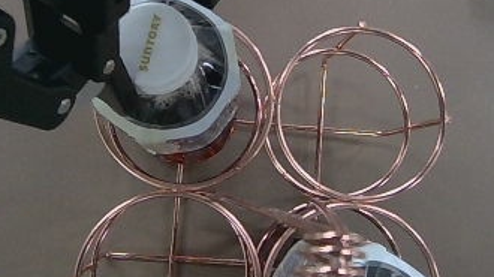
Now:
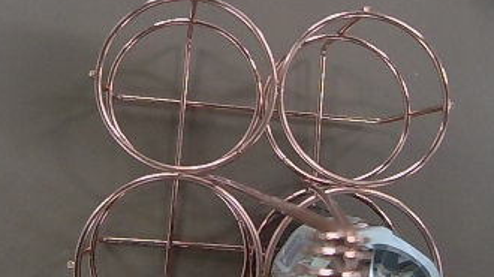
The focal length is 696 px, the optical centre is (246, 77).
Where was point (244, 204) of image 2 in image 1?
[243, 220]
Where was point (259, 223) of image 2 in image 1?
[259, 239]
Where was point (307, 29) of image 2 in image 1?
[304, 44]
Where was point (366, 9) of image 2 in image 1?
[361, 25]
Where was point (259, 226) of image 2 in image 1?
[259, 242]
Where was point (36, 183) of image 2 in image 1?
[38, 198]
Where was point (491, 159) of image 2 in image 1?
[491, 172]
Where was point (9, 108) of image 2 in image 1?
[12, 124]
